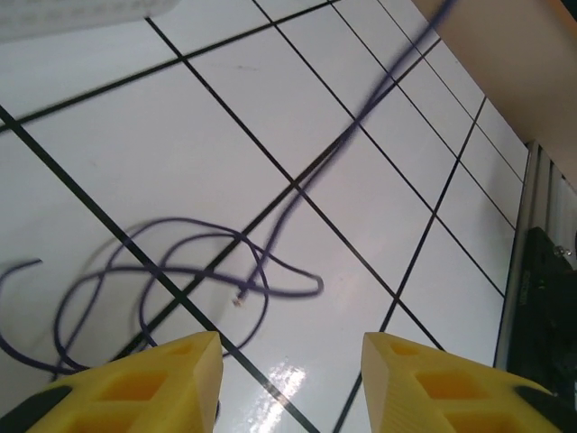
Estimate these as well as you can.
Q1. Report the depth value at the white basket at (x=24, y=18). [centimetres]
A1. Somewhere near 14.8 centimetres.

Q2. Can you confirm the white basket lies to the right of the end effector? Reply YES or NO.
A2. NO.

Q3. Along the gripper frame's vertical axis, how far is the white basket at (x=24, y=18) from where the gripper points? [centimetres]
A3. It's 8.1 centimetres up.

